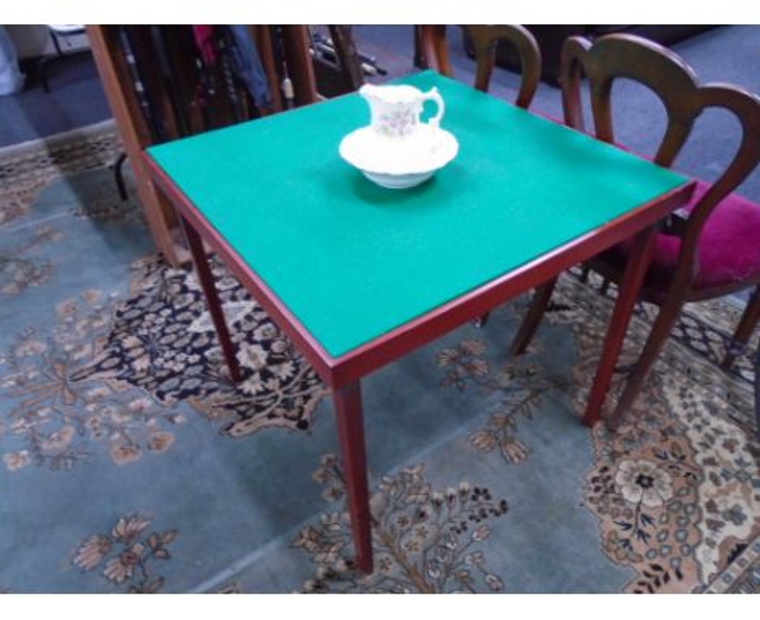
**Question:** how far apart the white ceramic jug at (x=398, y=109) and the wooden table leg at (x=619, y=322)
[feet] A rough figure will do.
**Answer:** ~2ft

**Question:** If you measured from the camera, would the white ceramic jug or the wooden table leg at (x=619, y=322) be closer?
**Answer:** It looks like the white ceramic jug is nearer.

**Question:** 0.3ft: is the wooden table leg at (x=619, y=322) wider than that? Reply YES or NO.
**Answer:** NO

